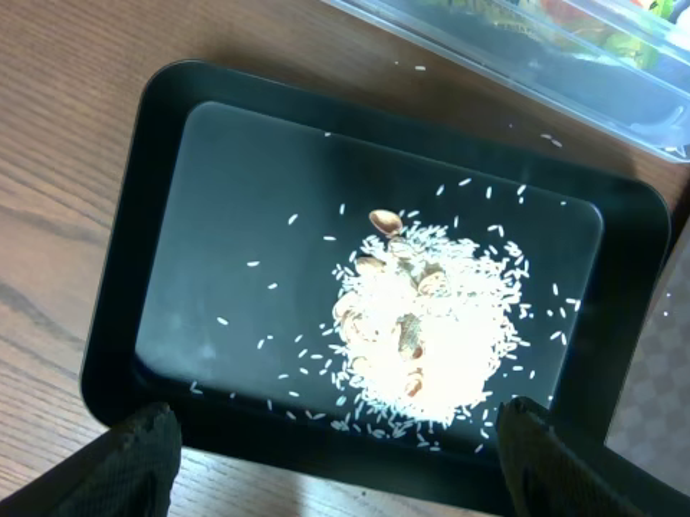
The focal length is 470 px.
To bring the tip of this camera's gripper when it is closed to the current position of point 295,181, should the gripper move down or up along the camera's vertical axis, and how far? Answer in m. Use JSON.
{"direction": "up", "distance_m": 0.077}

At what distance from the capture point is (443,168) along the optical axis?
26.6cm

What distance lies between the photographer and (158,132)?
0.766 feet

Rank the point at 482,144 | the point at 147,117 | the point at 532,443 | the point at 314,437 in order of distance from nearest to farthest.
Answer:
1. the point at 532,443
2. the point at 147,117
3. the point at 482,144
4. the point at 314,437

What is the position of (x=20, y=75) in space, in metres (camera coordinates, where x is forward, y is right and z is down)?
(0.251, -0.179, -0.101)

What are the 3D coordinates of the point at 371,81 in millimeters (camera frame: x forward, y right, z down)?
(262, 15, -99)

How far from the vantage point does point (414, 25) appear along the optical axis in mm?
254

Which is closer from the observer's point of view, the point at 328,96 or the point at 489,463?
the point at 328,96

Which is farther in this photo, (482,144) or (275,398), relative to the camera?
(275,398)

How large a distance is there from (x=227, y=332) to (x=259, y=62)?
15.3cm

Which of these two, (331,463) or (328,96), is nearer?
(328,96)

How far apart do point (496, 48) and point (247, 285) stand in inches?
7.35

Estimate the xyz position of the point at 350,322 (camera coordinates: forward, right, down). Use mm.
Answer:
(266, 3, 36)

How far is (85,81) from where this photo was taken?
253 millimetres

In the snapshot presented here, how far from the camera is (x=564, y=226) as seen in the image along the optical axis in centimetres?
27.4

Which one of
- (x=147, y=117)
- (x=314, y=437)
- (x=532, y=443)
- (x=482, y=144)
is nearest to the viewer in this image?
(x=532, y=443)

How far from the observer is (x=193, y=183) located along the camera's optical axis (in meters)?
0.26

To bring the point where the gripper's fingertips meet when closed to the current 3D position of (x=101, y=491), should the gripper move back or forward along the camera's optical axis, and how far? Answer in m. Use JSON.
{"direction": "back", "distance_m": 0.028}

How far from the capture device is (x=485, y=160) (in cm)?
25.9

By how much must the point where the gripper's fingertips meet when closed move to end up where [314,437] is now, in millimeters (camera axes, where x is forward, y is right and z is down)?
(177, -15, 71)

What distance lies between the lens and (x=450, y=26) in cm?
24.9

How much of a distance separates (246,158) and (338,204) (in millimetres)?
57

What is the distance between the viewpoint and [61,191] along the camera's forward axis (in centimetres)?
25.7

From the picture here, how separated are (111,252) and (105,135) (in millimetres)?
77

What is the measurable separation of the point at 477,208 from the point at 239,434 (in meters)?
0.19

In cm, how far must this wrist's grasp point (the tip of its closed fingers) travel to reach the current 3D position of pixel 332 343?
17.6

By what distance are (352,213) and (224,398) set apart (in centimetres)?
13.1
